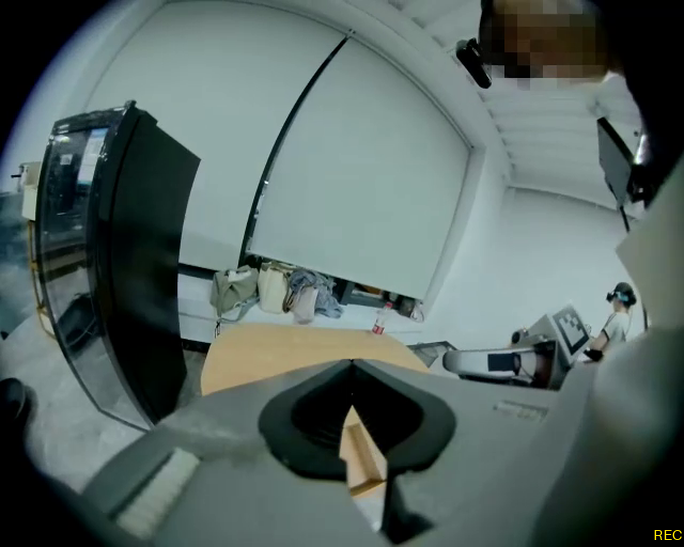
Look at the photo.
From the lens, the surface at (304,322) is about 36.4 inches away.
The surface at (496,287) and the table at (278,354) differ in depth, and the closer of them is the table at (278,354).
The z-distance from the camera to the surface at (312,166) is 35.6 inches.
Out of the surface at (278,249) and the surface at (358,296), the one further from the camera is the surface at (358,296).
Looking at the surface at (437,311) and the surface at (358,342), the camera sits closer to the surface at (358,342).
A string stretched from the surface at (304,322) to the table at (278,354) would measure 15.8 inches.
